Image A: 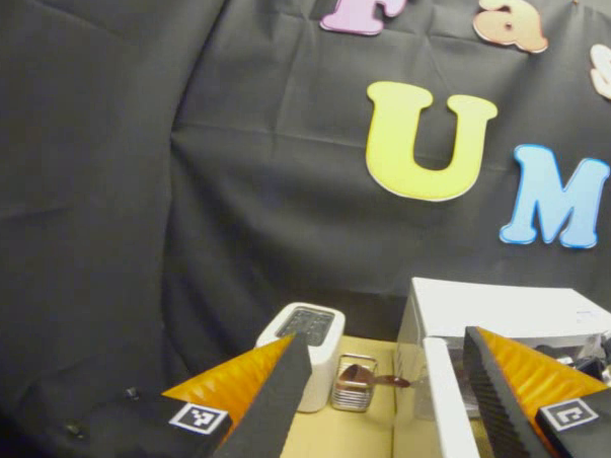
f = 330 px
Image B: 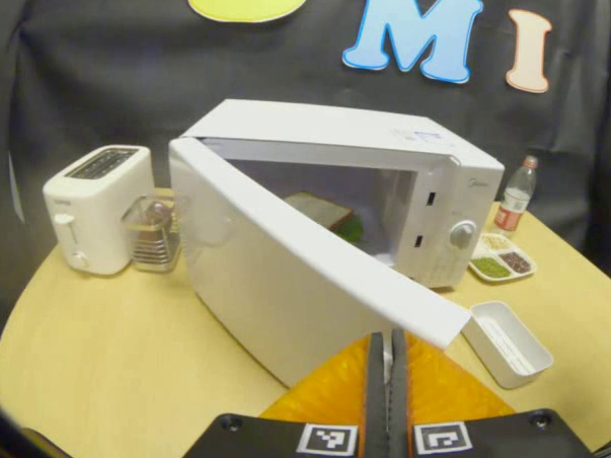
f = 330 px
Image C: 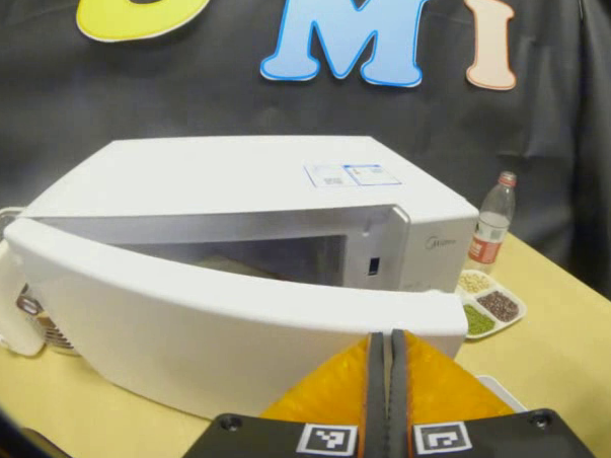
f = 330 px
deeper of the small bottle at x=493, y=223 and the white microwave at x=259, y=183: small bottle
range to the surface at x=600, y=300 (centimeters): 46.5
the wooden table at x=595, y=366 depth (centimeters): 32.4
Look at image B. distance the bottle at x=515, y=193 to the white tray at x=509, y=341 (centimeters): 40.8
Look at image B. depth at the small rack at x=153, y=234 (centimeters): 51.4
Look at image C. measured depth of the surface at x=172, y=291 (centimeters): 14.4
